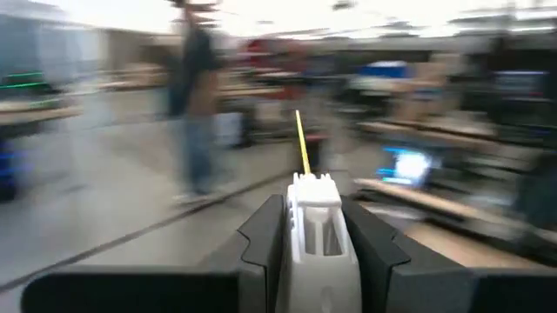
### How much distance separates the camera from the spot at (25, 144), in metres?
Roughly 2.937 m

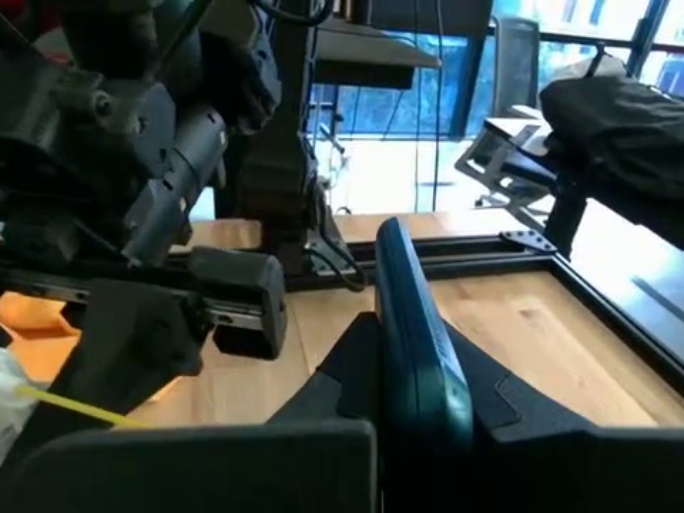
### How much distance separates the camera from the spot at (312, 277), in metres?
Roughly 0.555 m

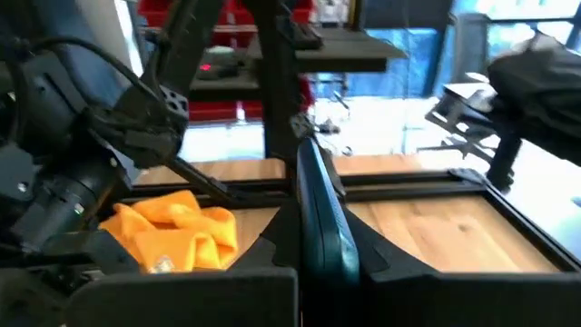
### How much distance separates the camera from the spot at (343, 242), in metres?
Roughly 0.068 m

